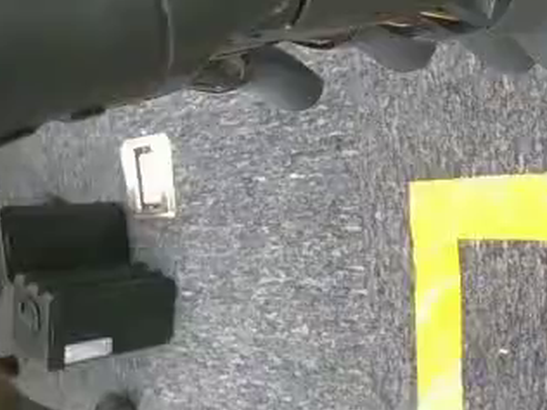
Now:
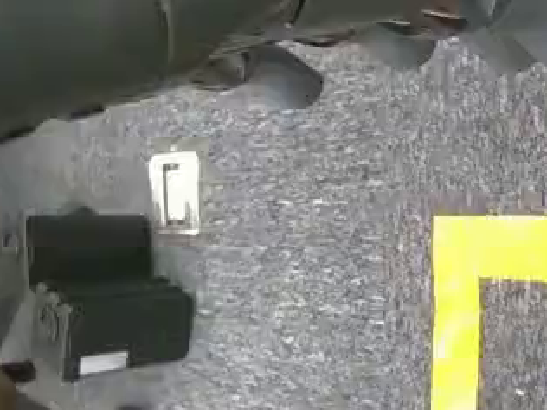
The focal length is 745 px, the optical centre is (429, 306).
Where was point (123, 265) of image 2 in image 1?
[101, 252]
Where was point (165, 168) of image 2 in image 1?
[137, 152]
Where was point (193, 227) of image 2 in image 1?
[169, 210]
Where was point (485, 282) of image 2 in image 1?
[464, 244]
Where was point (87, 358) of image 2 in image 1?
[71, 347]
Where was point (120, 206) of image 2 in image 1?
[93, 193]
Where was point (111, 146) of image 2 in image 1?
[81, 133]
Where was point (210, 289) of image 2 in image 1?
[191, 271]
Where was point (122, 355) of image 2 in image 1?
[105, 342]
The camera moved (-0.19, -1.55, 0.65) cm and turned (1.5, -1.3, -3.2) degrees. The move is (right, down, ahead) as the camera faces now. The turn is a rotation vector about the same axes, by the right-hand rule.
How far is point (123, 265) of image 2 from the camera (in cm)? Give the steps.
Match in image 1: (101, 252)
Lens distortion: small
Corrected for the turn = (101, 252) rotated by (-1.5, 1.3, 3.2) degrees = (124, 254)
Disparity in y = 254 - 265 = -11 px
Pixels from centre = 254 - 306 = -52 px
Depth = (focal length * move down - pixels from centre * move ahead) / disparity = (745 * (-1.55) - (-52) * 0.65) / (-11) = (-1154.75 - (-33.8)) / (-11) = -1120.95 / (-11) = 101.9 cm
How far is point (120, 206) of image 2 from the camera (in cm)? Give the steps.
Match in image 1: (93, 193)
Lens distortion: small
Corrected for the turn = (93, 193) rotated by (-1.5, 1.3, 3.2) degrees = (121, 196)
Disparity in y = 196 - 206 = -10 px
Pixels from centre = 196 - 306 = -110 px
Depth = (focal length * move down - pixels from centre * move ahead) / disparity = (745 * (-1.55) - (-110) * 0.65) / (-10) = (-1154.75 - (-71.5)) / (-10) = -1083.25 / (-10) = 108.3 cm
